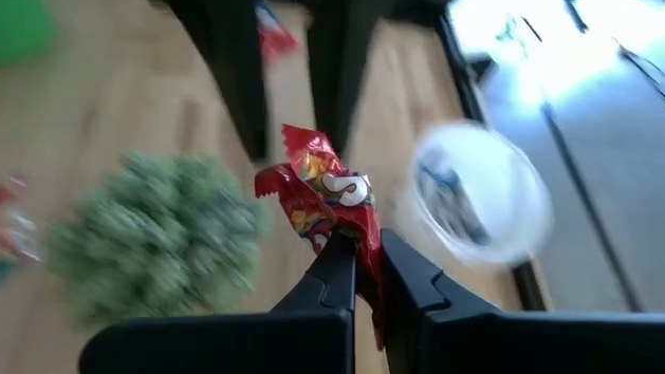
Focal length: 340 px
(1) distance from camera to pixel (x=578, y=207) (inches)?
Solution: About 67.9 inches from the camera.
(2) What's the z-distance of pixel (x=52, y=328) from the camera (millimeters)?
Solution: Depth: 296 millimeters.
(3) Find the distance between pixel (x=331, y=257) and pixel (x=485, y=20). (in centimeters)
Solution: 279.3 centimeters
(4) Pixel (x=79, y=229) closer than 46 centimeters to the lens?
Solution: yep
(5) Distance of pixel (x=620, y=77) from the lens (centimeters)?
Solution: About 241.4 centimeters from the camera.
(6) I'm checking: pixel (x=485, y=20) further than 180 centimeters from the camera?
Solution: yep
